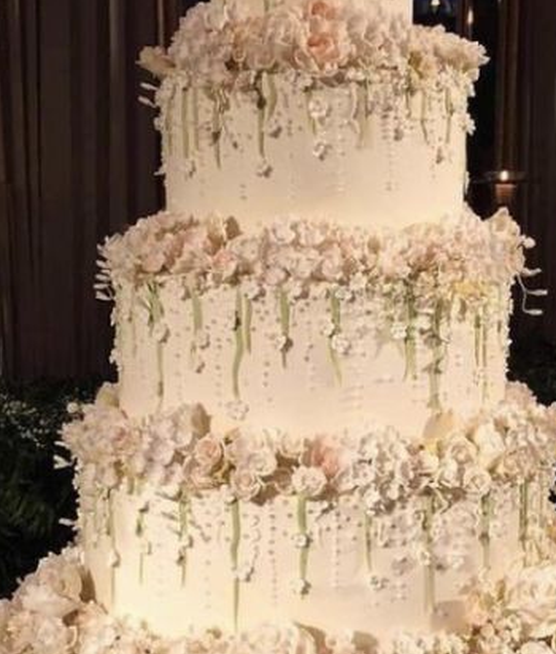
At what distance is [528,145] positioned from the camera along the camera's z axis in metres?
2.98

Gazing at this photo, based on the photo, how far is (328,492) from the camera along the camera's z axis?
2.57m

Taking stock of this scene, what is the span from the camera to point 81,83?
3.03 metres

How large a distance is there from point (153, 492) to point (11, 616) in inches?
18.9

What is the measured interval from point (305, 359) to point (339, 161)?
388 millimetres

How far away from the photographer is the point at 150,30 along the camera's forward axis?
9.61 feet

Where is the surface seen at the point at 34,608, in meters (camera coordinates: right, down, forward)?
(-0.52, 0.60, 2.84)

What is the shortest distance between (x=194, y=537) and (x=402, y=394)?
498 millimetres

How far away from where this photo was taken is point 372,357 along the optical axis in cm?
261

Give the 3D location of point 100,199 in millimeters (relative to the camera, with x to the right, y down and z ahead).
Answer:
(-402, -289, 3098)

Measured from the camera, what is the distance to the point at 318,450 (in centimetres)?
258

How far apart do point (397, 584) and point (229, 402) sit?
1.61ft

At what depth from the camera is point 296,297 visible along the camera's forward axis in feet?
8.41

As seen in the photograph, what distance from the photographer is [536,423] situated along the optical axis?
2.81m

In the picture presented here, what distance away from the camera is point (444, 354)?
267 centimetres

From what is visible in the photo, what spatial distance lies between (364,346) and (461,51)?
638 millimetres

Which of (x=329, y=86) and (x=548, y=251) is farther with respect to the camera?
(x=548, y=251)

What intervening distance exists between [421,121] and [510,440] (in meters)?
0.67

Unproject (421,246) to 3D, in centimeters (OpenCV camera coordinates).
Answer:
(28, -15, 261)
